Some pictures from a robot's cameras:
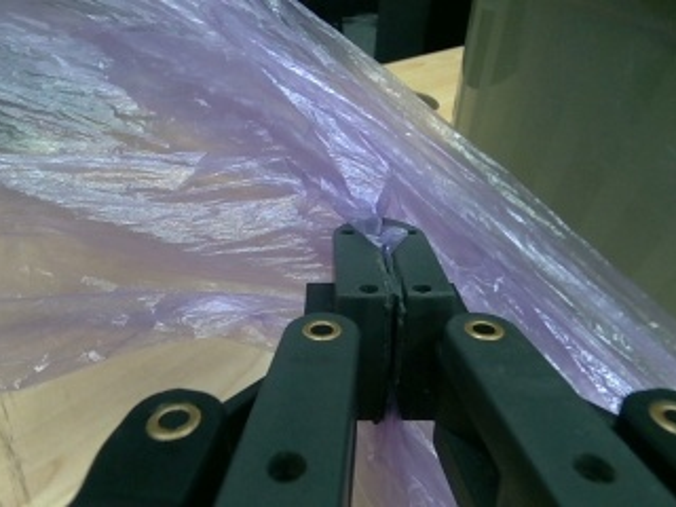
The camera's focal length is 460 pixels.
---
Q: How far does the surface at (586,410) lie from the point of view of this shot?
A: 2.3 inches
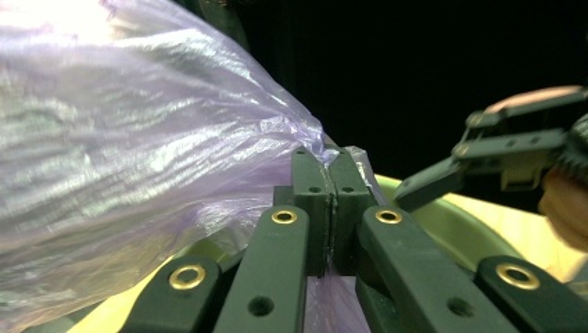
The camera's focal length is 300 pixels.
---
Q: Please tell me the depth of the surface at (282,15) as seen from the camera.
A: 45.2 inches
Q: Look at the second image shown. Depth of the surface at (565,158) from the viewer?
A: 6.2 inches
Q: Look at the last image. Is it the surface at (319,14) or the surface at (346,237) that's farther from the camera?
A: the surface at (319,14)
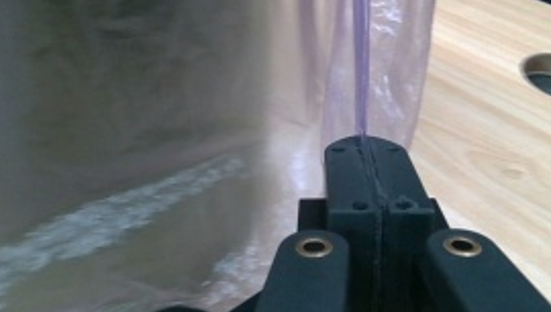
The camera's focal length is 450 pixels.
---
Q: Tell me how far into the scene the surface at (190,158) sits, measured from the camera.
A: 8.1 inches
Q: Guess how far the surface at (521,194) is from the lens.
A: 7.8 inches
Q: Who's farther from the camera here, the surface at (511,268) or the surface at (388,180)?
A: the surface at (388,180)
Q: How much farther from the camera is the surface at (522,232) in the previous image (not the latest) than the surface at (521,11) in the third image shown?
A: 4.5 inches
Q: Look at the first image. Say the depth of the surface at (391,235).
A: 4.6 inches
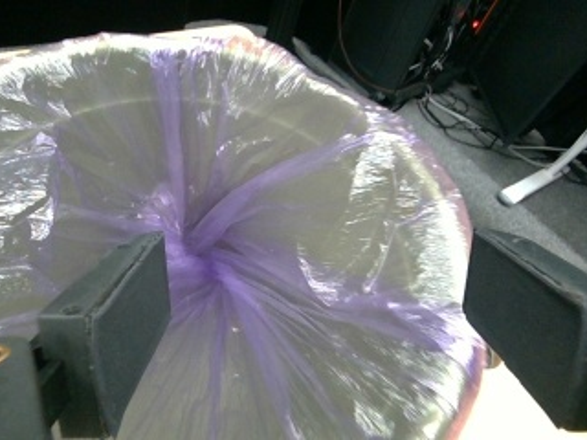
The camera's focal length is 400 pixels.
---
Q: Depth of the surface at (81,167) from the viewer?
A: 7.1 inches
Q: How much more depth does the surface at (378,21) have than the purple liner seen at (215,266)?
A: 49.9 inches
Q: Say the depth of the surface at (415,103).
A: 71.7 inches
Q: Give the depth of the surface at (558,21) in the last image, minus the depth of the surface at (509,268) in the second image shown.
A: 53.2 inches
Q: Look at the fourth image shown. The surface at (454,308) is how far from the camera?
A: 5.8 inches
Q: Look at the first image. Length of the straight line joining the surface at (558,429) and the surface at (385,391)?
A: 1.6 inches
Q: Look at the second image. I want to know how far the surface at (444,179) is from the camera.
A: 7.3 inches
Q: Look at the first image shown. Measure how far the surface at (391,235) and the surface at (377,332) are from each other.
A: 1.5 inches
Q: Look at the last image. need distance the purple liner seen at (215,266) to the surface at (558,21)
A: 66.7 inches
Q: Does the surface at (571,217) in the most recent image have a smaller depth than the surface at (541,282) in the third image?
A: no
